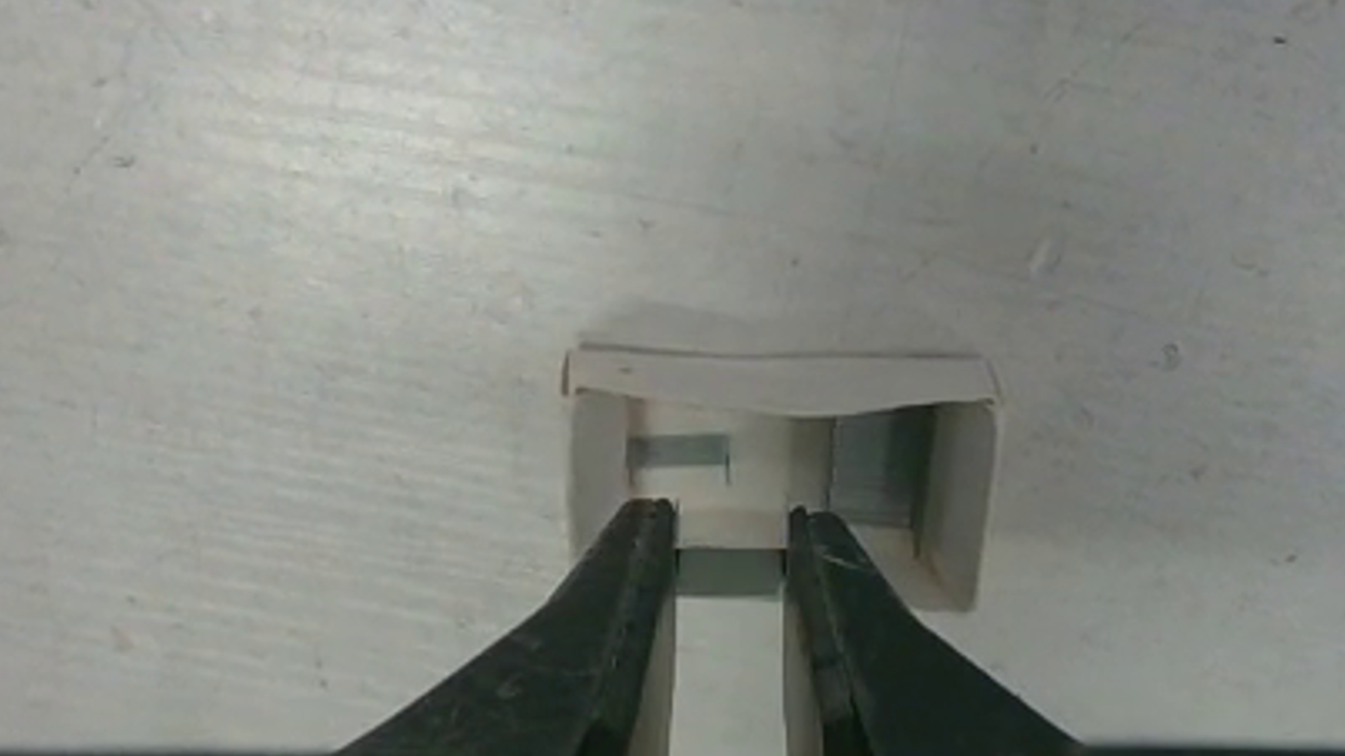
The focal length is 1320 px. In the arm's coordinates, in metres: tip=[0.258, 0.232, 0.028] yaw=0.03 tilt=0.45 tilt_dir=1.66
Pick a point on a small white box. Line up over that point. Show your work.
Small white box: pixel (721, 416)
Spot straight below the gripper: (737, 447)
Gap right in the picture ≈ -0.002 m
Gap up in the picture ≈ 0.004 m
Picture right, in the arm's axes = (cos(yaw), sin(yaw)) = (cos(0.03), sin(0.03)) = (1.000, 0.030)
Picture up, in the arm's axes = (-sin(yaw), cos(yaw)) = (-0.030, 1.000)
Move = gap right * picture right + gap up * picture up = -0.002 * (1.000, 0.030) + 0.004 * (-0.030, 1.000) = (-0.002, 0.004) m
Target = tip + move = (0.258, 0.232) + (-0.002, 0.004) = (0.256, 0.236) m
Length of the move = sqrt((-0.002)^2 + 0.004^2) = 0.004 m
Lined up before the move (within 0.02 m)? 0.004 < 0.02, so yes
